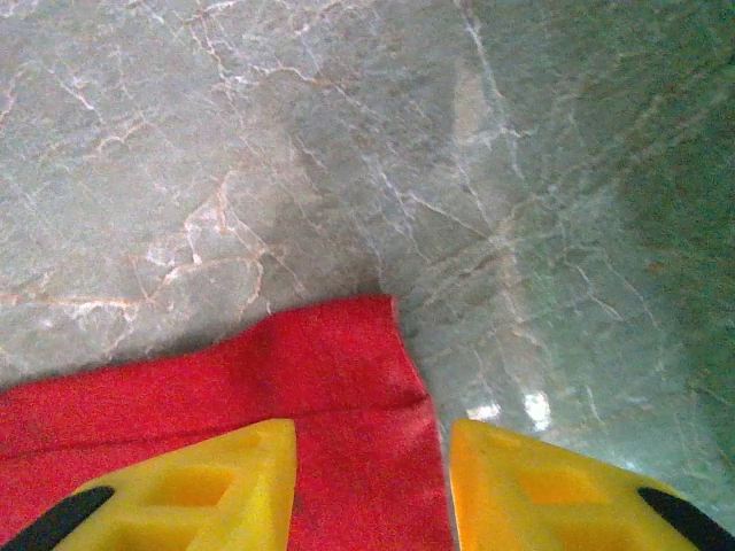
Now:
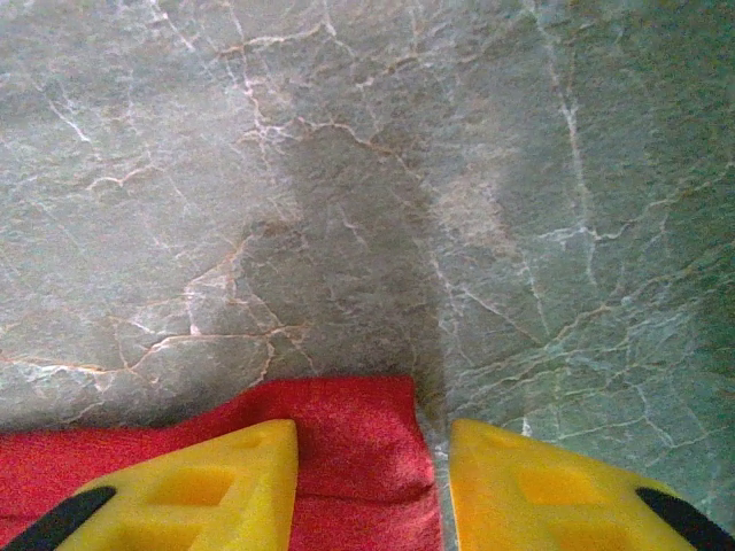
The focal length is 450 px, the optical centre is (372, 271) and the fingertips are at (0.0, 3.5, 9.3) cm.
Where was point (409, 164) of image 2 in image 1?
[348, 93]
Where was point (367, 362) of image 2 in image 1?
[340, 269]
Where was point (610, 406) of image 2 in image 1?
[557, 288]
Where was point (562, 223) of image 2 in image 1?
[484, 126]
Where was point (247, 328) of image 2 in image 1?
[238, 252]
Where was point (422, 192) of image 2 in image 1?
[363, 115]
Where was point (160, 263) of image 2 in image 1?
[162, 204]
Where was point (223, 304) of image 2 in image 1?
[216, 233]
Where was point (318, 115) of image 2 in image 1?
[269, 62]
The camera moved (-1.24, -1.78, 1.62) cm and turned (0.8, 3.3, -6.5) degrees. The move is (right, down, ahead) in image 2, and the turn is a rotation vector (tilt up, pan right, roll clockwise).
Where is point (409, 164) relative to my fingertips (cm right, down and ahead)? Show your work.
Same point in image 1: (348, 93)
Lens distortion: small
Corrected for the turn = (348, 93) rotated by (-0.8, -3.3, 6.5) degrees = (342, 97)
Parallax in x = 342 - 409 = -67 px
Pixels from centre = 342 - 372 = -30 px
Depth = (focal length * move right - pixels from centre * move ahead) / parallax = (450 * (-1.24) - (-30) * 1.62) / (-67) = (-558 - (-48.6)) / (-67) = -509.4 / (-67) = 7.6 cm
Right of the camera = (x - centre x) * depth / focal length = (409 - 372) * 7.6 / 450 = 0.6 cm
Down from the camera = (y - centre y) * depth / focal length = (164 - 271) * 7.6 / 450 = -1.8 cm
From the fingertips = (right, down, depth) - fingertips = (0.6, -1.8, 7.6) - (0.0, 3.5, 9.3) = (0.6, -5.3, -1.7) cm
Between the fingers? no
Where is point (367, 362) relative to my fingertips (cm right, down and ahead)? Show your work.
Same point in image 1: (340, 269)
Lens distortion: small
Corrected for the turn = (340, 269) rotated by (-0.8, -3.3, 6.5) degrees = (314, 270)
Parallax in y = 270 - 362 = -92 px
Pixels from centre = 270 - 271 = -1 px
Depth = (focal length * move down - pixels from centre * move ahead) / parallax = (450 * (-1.78) - (-1) * 1.62) / (-92) = (-801 - (-1.62)) / (-92) = -799.38 / (-92) = 8.7 cm
Right of the camera = (x - centre x) * depth / focal length = (367 - 372) * 8.7 / 450 = -0.1 cm
Down from the camera = (y - centre y) * depth / focal length = (362 - 271) * 8.7 / 450 = 1.8 cm
From the fingertips = (right, down, depth) - fingertips = (-0.1, 1.8, 8.7) - (0.0, 3.5, 9.3) = (-0.1, -1.7, -0.6) cm
Between the fingers? no
